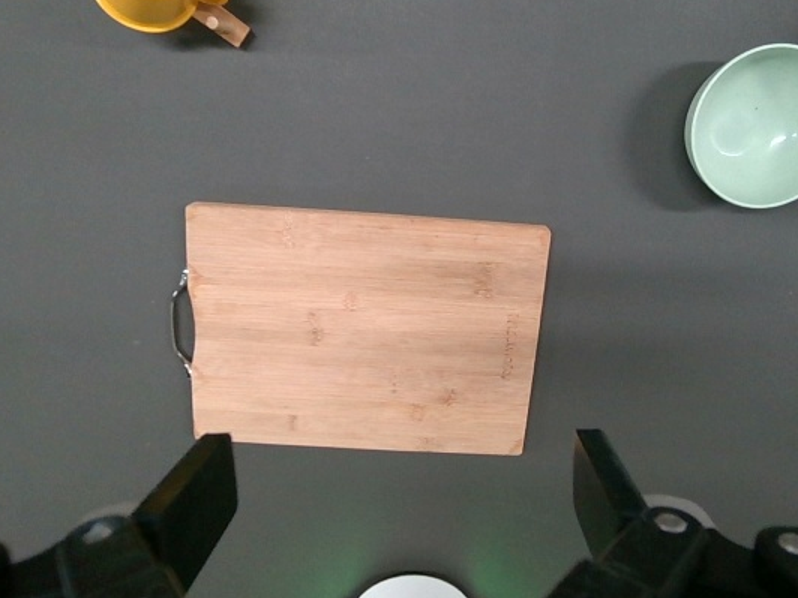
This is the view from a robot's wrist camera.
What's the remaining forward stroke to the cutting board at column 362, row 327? 0.388 m
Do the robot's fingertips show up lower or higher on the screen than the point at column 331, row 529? higher
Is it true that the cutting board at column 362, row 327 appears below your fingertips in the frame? no
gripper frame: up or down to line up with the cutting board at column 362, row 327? down
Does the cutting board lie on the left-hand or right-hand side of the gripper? left
